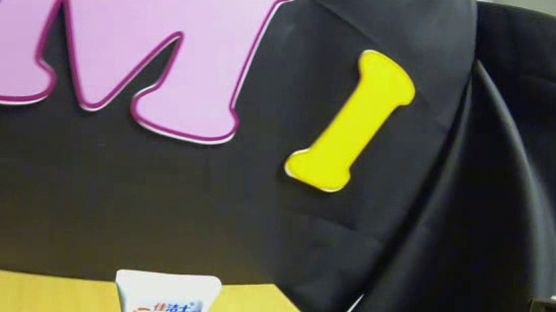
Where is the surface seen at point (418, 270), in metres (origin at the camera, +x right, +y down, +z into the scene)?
(0.387, 0.303, 0.740)

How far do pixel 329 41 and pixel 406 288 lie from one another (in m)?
0.673

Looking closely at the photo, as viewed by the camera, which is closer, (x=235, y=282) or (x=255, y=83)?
(x=255, y=83)

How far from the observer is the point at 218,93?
0.397m

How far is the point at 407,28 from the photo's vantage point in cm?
56.2

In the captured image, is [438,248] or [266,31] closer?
[266,31]

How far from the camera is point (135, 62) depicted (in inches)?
12.38

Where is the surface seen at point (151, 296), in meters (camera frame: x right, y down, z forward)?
(-0.046, 0.062, 0.108)

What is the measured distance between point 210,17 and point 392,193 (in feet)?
1.934

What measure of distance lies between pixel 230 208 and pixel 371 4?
0.464 meters

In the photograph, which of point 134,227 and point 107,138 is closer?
point 107,138

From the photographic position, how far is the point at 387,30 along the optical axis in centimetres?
53.4

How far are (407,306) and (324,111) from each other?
1.975ft

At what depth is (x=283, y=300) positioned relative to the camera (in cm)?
68.8

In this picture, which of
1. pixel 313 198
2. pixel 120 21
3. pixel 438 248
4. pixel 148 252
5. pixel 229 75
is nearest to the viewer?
pixel 120 21

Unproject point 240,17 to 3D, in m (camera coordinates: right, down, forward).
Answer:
(-0.031, -0.193, 0.368)

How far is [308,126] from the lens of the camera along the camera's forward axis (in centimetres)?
51.2

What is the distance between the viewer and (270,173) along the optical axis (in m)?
0.513

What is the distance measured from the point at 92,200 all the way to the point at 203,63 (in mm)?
241

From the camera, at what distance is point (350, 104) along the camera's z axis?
545 millimetres

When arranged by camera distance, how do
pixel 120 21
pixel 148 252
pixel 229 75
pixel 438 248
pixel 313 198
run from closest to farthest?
pixel 120 21 → pixel 229 75 → pixel 148 252 → pixel 313 198 → pixel 438 248

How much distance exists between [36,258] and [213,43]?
424 mm

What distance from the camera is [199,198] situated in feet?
1.498
